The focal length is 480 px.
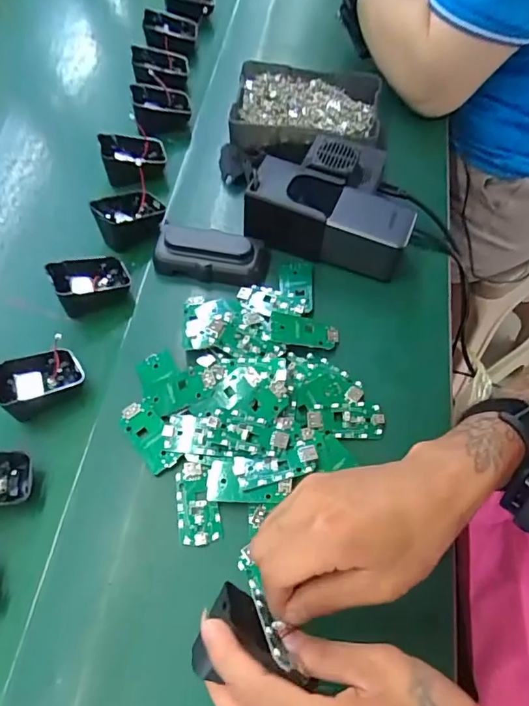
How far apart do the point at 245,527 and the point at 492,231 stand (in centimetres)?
60.3

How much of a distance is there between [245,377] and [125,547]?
16.0 cm

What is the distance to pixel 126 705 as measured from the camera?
0.290m

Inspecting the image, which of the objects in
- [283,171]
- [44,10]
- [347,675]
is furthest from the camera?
[44,10]

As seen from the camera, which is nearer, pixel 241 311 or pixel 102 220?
pixel 241 311

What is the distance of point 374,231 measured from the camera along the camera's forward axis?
456mm

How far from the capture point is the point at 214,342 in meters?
0.421

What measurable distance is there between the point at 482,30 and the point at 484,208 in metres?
0.210

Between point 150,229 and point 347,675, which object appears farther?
point 150,229

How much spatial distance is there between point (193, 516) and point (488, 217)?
606 mm

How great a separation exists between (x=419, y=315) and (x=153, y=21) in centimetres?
53.5

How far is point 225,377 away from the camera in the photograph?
403 mm

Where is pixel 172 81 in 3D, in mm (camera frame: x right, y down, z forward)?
(-111, -323, 651)

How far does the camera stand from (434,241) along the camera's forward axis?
0.512 m

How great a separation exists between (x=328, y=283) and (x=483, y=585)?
31.4cm

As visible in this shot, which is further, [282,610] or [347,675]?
[282,610]

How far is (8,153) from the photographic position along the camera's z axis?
2.041ft

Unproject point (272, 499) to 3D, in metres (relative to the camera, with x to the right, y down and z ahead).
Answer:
(0.006, 0.112, 0.351)

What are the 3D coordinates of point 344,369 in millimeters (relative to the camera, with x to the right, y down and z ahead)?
(72, 18, 427)

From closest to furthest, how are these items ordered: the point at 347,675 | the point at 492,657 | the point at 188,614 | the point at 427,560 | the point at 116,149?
1. the point at 347,675
2. the point at 427,560
3. the point at 188,614
4. the point at 492,657
5. the point at 116,149

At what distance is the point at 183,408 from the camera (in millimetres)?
397

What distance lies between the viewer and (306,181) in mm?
482

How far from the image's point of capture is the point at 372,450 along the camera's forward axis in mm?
388
